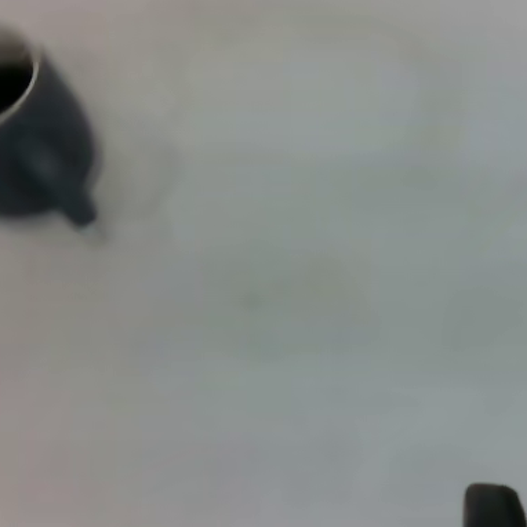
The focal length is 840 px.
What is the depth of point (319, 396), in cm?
48.4
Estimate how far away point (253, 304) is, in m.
0.508
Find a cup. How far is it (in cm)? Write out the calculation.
Location: (15, 138)
Edges: (17, 32), (17, 217)
Size in the image = 217 − 32 = 185 px
Real size ≈ 10.6 cm
Depth = focal length × real size / size in the image = 840 × 10.6 / 185 = 48.1 cm
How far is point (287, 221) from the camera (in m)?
0.530
